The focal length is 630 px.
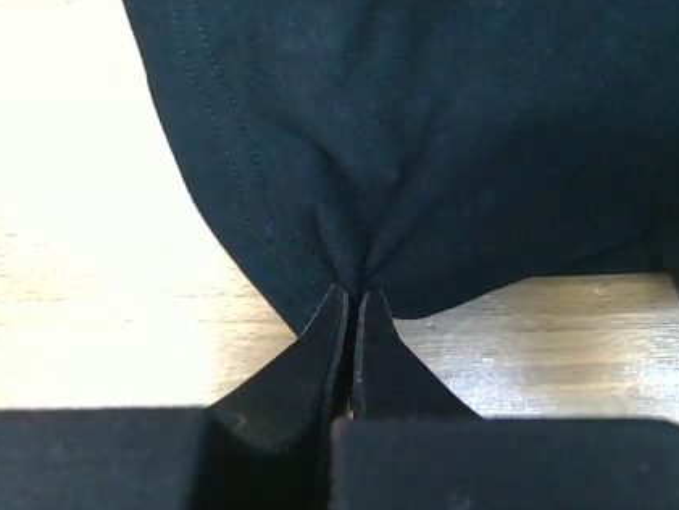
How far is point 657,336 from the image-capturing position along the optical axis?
178 mm

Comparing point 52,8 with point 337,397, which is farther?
point 52,8

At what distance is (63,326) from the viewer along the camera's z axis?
17.4 cm

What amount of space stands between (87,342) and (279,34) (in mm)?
96

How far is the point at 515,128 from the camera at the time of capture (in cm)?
15.9

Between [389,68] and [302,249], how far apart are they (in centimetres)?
5.1

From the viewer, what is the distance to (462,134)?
0.521ft

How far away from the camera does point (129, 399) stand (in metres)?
0.177

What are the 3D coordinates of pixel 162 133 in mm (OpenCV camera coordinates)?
(-47, -32, 168)

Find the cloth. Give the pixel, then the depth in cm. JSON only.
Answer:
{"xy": [474, 39], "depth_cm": 15.7}

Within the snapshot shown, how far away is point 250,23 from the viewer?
0.513 ft

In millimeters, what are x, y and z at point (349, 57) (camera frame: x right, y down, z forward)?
(2, -49, 156)

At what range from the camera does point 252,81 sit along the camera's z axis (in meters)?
0.159

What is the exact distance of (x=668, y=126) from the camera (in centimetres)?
15.9

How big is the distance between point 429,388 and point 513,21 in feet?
0.352

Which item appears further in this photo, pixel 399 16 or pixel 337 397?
pixel 399 16
